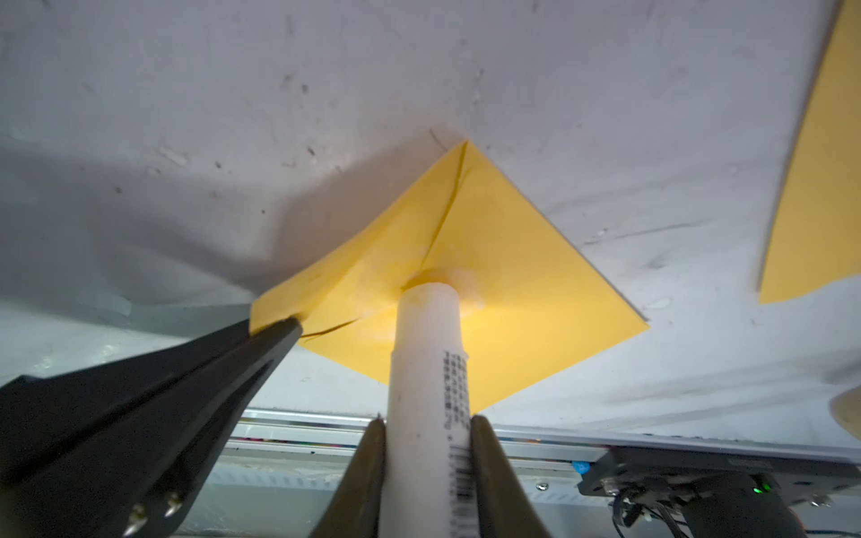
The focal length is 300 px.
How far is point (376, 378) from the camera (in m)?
0.155
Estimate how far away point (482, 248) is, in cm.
10.4
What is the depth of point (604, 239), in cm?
10.2
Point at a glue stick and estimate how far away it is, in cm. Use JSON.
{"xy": [429, 335], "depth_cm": 9.6}
